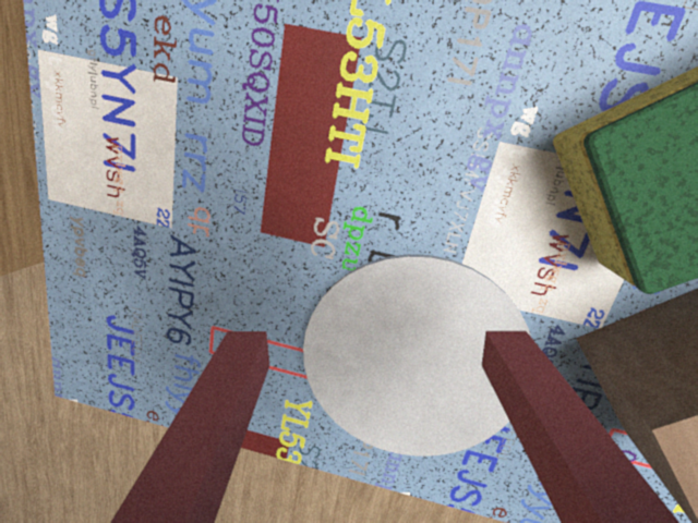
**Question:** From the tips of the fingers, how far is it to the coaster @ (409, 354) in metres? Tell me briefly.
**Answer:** Measured at the fingertips, my distance to the coaster @ (409, 354) is 0.065 metres.

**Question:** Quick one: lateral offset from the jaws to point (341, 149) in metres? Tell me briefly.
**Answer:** To be in line with point (341, 149), the fingertips should slide 0.012 metres to the left.

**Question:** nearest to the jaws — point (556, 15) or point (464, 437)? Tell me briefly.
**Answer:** The hand is nearer to either point (556, 15) or point (464, 437), and that one is point (464, 437).

